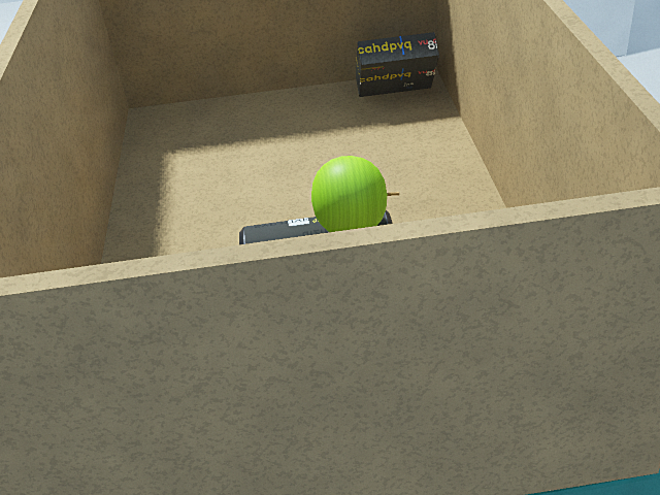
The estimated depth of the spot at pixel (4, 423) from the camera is 40 centimeters.
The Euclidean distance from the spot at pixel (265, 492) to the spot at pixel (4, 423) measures 15 centimeters.
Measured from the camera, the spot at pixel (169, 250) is 72 centimeters away.
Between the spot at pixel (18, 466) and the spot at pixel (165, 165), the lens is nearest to the spot at pixel (18, 466).
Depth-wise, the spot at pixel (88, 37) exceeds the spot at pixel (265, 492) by 32 centimeters.
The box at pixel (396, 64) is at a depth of 85 centimeters.
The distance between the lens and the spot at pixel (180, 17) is 88 centimeters.
